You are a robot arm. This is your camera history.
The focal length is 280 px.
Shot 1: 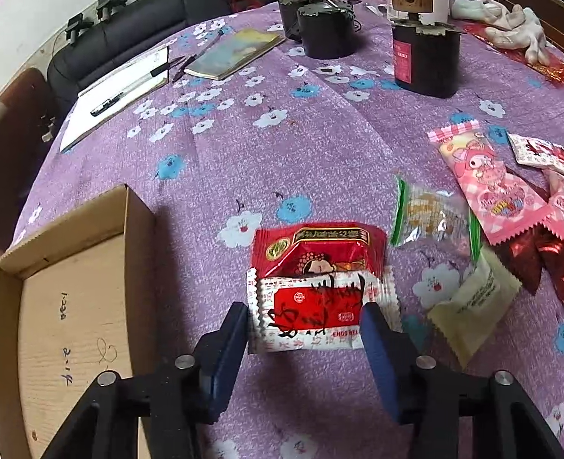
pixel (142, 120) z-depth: 10.3 inches
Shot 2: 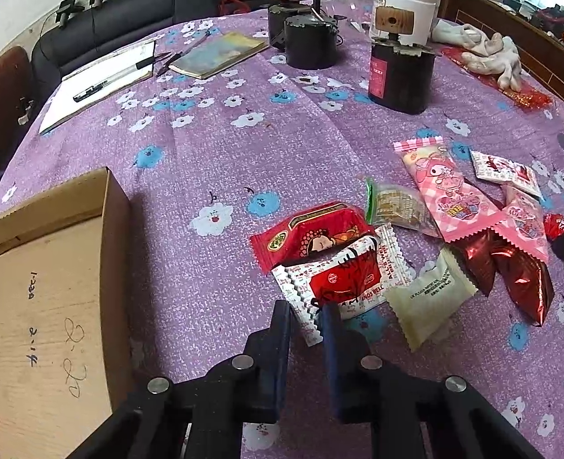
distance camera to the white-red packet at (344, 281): 5.1 inches
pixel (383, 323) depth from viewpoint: 5.1 inches
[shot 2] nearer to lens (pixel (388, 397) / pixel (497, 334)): Pixel (388, 397)
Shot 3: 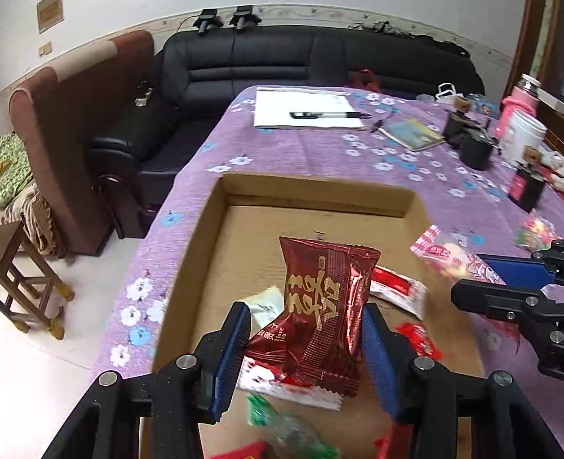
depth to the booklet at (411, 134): 16.9 inches
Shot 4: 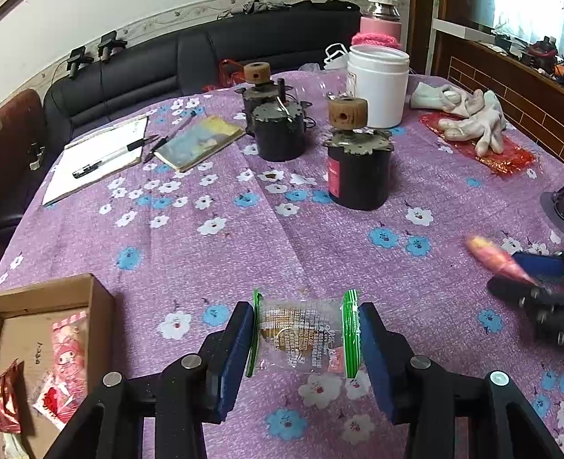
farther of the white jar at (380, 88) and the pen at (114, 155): The pen
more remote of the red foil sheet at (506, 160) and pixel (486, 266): The red foil sheet at (506, 160)
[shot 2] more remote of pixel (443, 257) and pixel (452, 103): Pixel (452, 103)
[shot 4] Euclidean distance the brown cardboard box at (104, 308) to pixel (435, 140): 16.7 inches
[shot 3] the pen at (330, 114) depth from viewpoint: 18.4 inches
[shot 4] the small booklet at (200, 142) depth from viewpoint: 13.7 inches
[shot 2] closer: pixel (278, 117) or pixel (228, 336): Pixel (228, 336)
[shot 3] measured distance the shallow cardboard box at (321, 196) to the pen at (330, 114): 10.3 inches
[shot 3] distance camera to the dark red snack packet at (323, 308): 4.3 inches
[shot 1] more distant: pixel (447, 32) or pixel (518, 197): Pixel (447, 32)
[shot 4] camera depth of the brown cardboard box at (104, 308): 7.0 inches
